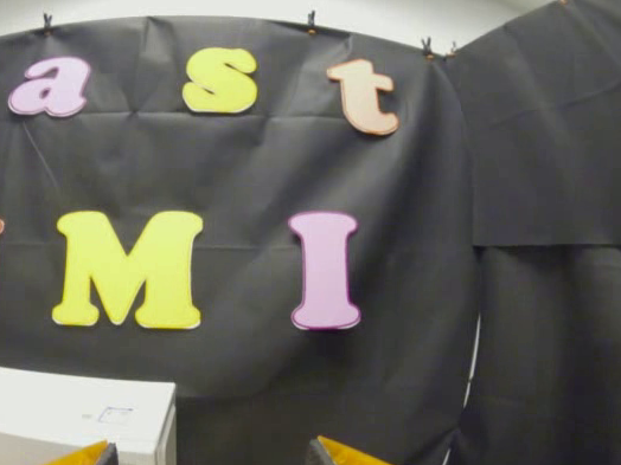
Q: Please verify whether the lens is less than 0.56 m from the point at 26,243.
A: no
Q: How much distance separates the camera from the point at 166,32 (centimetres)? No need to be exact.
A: The point at 166,32 sits 92 cm from the camera.
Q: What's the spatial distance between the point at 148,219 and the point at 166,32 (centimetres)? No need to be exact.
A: The point at 148,219 and the point at 166,32 are 66 cm apart.
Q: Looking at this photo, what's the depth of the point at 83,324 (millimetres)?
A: Measured from the camera, the point at 83,324 is 748 mm away.
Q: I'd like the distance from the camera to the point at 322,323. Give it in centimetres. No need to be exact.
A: The point at 322,323 is at a depth of 90 cm.
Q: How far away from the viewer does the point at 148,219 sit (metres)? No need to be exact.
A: The point at 148,219 is at a depth of 0.85 m.
